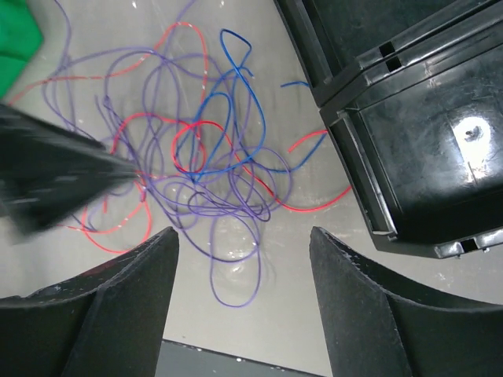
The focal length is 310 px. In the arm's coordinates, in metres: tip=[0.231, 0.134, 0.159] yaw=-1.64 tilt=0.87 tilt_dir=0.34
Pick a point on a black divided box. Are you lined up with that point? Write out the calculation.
Black divided box: at (418, 49)
Going straight down, the gripper lands at: (315, 198)
Gap right in the picture ≈ 0.075 m
Gap up in the picture ≈ 0.097 m
Picture right, in the arm's axes = (cos(yaw), sin(yaw)) = (cos(-1.64), sin(-1.64)) = (-0.069, -0.998)
Picture up, in the arm's axes = (-sin(yaw), cos(yaw)) = (0.998, -0.069)
Move = gap right × picture right + gap up × picture up = 0.075 × (-0.069, -0.998) + 0.097 × (0.998, -0.069) = (0.092, -0.082) m
New position = tip + move = (0.231, 0.134) + (0.092, -0.082) = (0.323, 0.052) m
Length of the move = √(0.092² + (-0.082)²) = 0.123 m
Lined up (within 0.02 m)? 0.123 ≥ 0.02, so no
